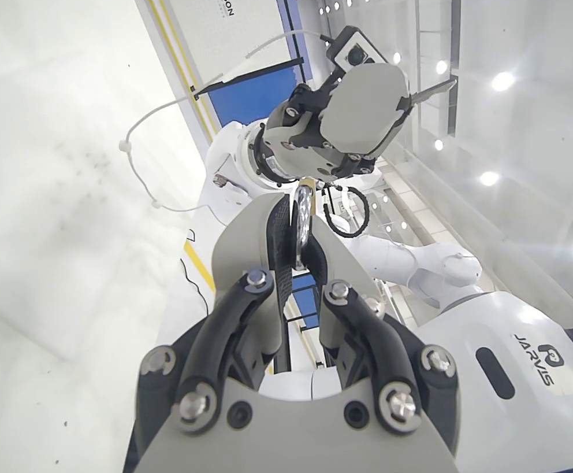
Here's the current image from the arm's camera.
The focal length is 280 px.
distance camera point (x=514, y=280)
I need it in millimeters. Looks like 7199 millimeters.
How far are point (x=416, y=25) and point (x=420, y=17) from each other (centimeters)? Around 22.3 centimeters, point to point.
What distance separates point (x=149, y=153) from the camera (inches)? It's 17.9 inches away.
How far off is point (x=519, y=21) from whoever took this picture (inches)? It's 187.1 inches away.
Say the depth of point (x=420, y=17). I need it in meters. The depth is 6.820 meters.
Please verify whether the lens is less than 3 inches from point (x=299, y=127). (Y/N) N
